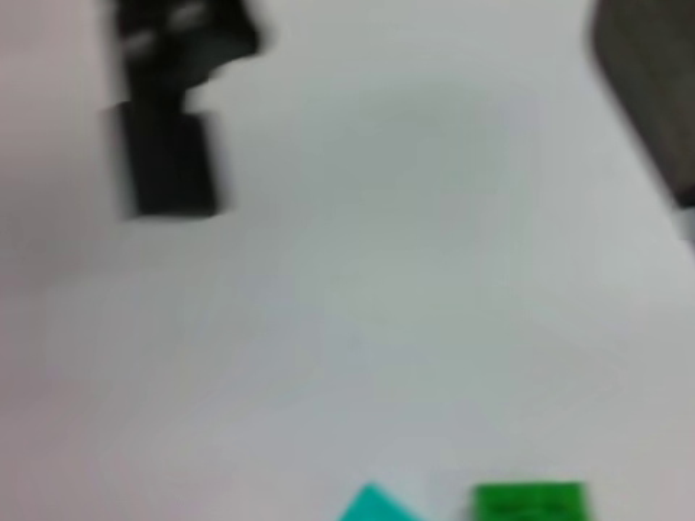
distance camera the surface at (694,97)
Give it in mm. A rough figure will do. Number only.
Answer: 1260
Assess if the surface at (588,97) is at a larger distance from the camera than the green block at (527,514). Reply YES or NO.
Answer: YES.
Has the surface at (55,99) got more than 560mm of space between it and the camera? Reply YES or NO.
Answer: NO.
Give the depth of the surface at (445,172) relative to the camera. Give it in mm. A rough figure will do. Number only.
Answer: 315
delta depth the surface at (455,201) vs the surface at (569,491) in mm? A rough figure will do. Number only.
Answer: 56
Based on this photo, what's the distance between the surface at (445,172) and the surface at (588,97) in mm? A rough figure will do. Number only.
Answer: 64
